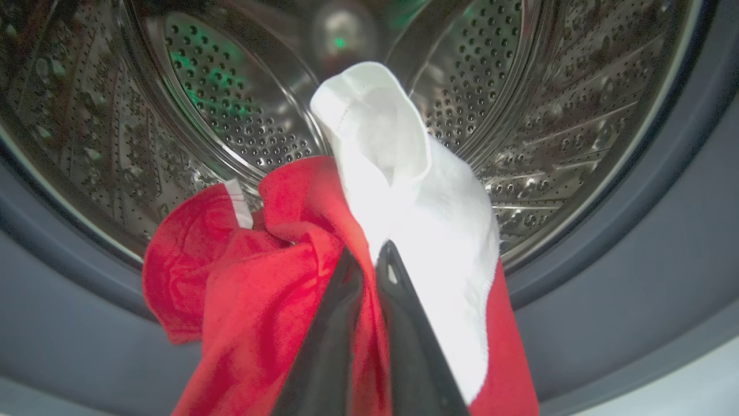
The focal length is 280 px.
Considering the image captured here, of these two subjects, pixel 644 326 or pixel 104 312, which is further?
pixel 104 312

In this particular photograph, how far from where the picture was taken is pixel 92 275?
0.512 ft

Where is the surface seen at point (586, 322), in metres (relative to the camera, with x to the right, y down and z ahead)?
(0.093, 0.051, 0.117)

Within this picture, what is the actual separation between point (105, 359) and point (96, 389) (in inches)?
0.61

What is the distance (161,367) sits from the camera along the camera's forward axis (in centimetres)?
15.3

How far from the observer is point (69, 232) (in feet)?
0.512

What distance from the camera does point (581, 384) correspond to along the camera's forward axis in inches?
4.33

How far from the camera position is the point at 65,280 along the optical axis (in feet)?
0.470

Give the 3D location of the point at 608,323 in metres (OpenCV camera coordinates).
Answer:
(0.096, 0.049, 0.109)

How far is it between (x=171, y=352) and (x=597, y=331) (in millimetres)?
219

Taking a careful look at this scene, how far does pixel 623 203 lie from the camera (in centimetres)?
11.9

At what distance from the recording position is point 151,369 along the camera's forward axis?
0.492ft

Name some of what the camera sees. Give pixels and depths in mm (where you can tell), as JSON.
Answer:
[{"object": "drum", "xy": [231, 104]}, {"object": "grey gasket", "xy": [635, 242], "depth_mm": 110}]

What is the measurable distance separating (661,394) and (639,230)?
0.081 m

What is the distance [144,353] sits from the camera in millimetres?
153

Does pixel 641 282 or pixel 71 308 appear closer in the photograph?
pixel 641 282

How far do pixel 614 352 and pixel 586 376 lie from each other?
15 millimetres
